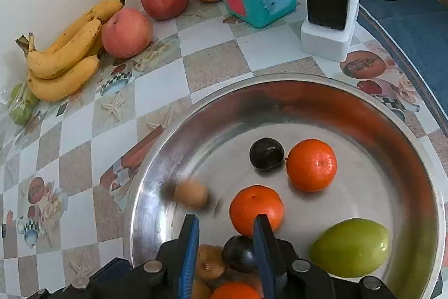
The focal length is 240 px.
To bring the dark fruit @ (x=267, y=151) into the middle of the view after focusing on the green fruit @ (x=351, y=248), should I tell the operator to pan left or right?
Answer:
Left.
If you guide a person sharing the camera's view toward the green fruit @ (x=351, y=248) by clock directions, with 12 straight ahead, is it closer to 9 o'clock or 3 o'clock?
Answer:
3 o'clock.
